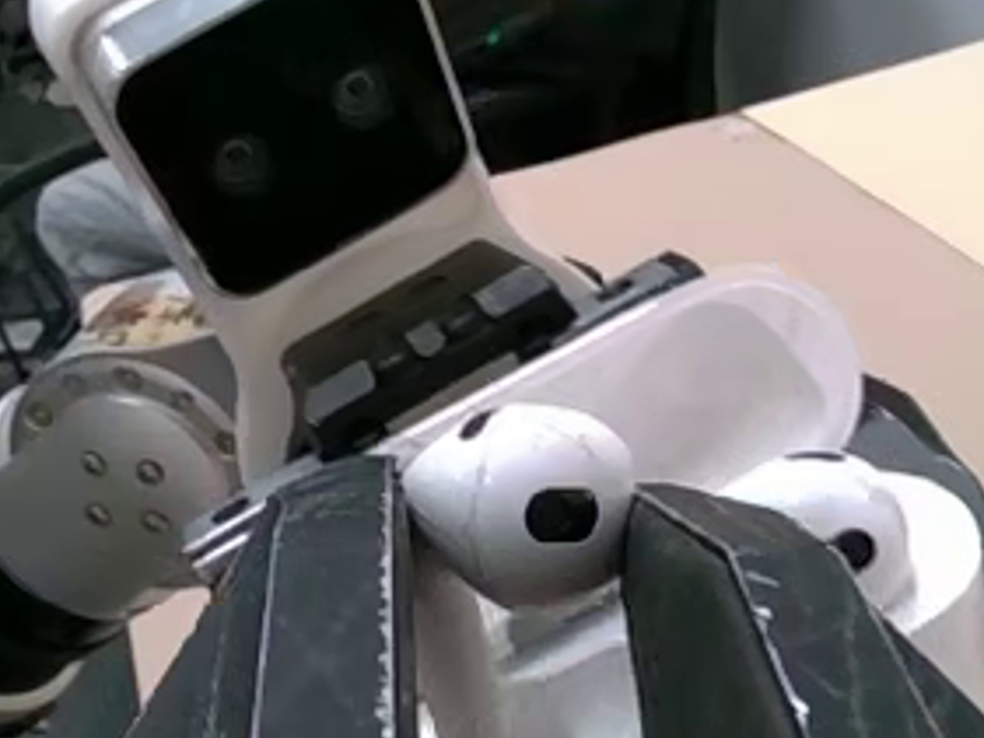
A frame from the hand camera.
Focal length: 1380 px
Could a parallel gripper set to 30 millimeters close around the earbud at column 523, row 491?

yes

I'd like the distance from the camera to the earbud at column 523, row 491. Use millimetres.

98

